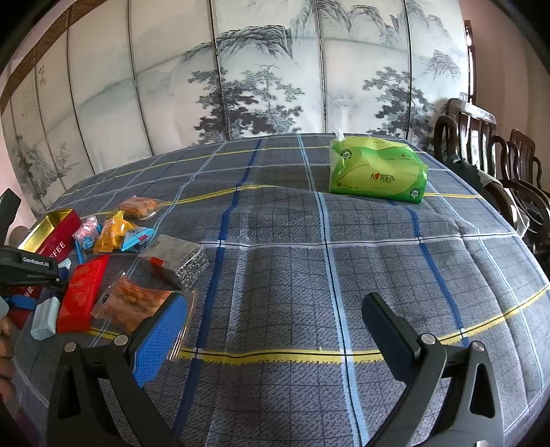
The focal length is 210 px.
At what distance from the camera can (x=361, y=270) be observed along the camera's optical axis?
0.17 m

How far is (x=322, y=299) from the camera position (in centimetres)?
15.3

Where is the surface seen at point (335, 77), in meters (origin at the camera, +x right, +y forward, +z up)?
(0.304, 0.809, 0.773)

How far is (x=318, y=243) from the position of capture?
19.9 cm

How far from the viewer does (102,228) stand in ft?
0.79

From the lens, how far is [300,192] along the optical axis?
256 mm

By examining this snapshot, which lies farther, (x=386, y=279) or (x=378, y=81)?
(x=378, y=81)

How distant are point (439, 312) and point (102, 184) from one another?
0.77 metres

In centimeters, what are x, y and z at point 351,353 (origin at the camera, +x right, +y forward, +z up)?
(5.1, 11.6, -7.8)

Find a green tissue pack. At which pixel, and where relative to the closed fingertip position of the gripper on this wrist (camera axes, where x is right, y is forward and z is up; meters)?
(376, 174), offset (0.127, 0.105, 0.110)

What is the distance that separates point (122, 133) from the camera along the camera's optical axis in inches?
35.90

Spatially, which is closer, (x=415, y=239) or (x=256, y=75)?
(x=415, y=239)

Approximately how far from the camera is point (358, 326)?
0.431ft

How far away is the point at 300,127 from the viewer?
98.3 centimetres

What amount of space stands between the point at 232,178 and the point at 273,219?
0.15 metres

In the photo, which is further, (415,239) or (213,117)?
(213,117)

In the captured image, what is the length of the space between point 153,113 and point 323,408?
1285mm
